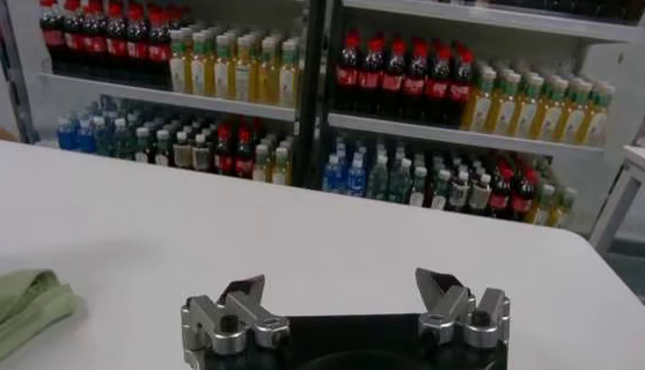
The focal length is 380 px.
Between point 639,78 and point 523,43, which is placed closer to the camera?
point 639,78

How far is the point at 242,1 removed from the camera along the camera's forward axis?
4.738 feet

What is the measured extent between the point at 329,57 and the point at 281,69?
0.555 feet

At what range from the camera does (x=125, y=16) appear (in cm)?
125.0

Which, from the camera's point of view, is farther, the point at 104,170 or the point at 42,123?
the point at 42,123

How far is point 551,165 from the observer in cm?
141.8

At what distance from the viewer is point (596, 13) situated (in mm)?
1086

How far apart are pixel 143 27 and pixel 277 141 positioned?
1.862 feet

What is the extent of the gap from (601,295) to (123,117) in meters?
1.485

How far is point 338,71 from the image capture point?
1.197 meters

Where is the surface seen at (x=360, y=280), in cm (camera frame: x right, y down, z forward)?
(4.0, 10.0, 39.5)

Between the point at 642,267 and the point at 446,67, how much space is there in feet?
5.707

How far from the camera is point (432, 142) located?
1.489 m

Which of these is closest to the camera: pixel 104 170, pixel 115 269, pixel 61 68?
pixel 115 269

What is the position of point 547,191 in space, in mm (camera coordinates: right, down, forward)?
(745, 21, 1230)

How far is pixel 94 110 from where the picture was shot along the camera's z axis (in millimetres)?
1480

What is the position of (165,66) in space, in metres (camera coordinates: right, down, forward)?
(-0.522, -0.393, 1.280)

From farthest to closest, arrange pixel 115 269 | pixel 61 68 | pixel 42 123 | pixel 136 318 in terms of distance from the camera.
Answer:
pixel 42 123
pixel 61 68
pixel 115 269
pixel 136 318

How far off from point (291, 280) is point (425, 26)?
4.145 feet

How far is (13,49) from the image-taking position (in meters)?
1.251

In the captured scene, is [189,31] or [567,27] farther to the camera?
[189,31]

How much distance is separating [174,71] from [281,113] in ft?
1.259

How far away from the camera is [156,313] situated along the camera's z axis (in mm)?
329
